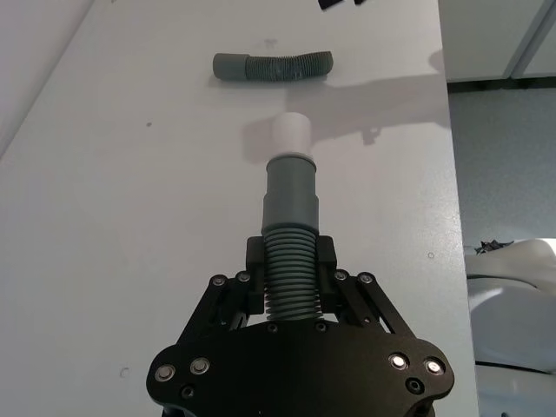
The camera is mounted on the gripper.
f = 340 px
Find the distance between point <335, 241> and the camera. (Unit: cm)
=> 28.1cm
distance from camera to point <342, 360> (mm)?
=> 104mm
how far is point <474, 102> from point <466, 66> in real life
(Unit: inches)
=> 5.8in
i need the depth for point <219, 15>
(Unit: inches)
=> 18.7in
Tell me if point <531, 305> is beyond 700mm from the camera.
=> No
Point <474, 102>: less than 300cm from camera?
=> Yes
